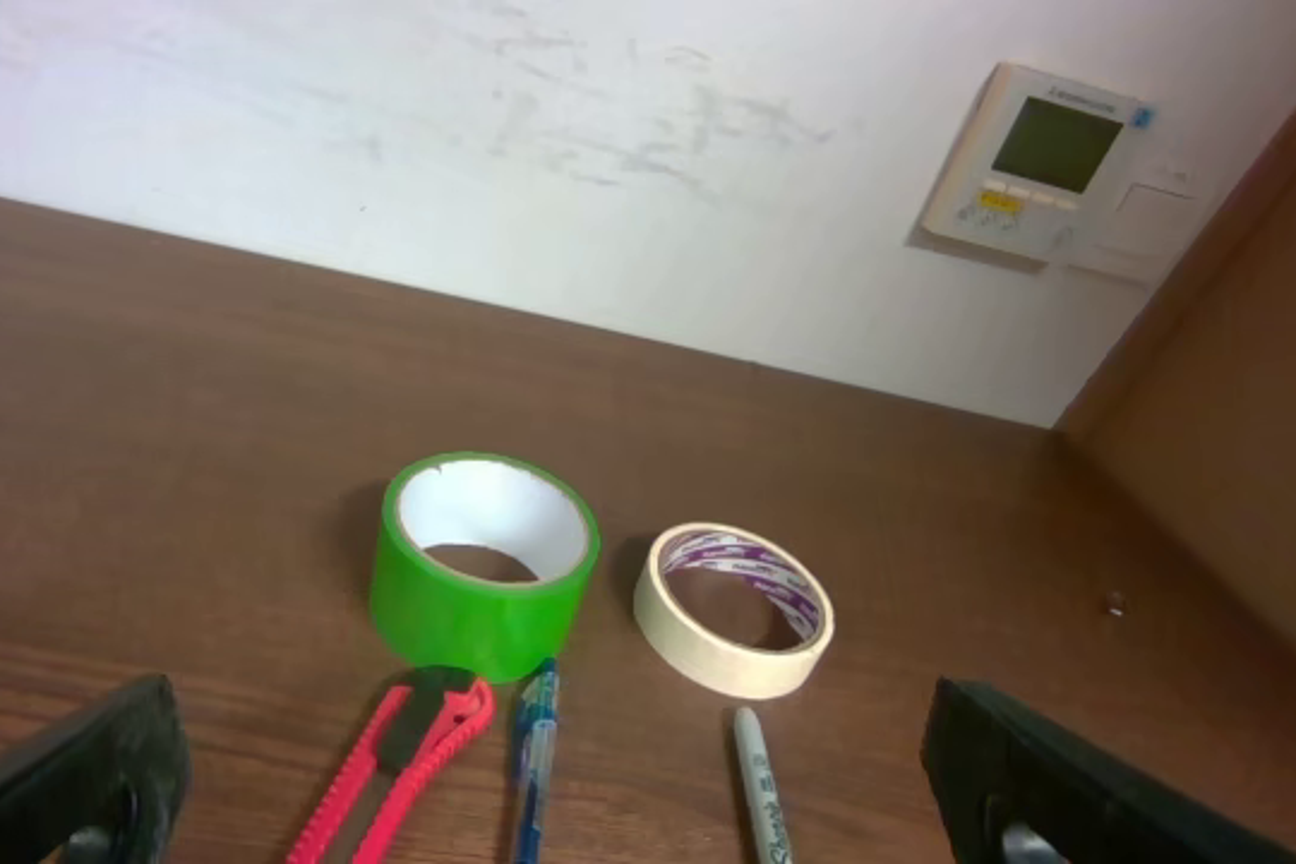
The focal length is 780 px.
Find the depth of the white tape. (in mm) Looks like 330 millimetres.
How far are the red plastic utility knife @ (433, 716) and the white tape @ (742, 670) from each other? (in mm) ~133 millimetres
How wide must the gripper open to fit around the white tape? (in mm) Around 83 millimetres across.
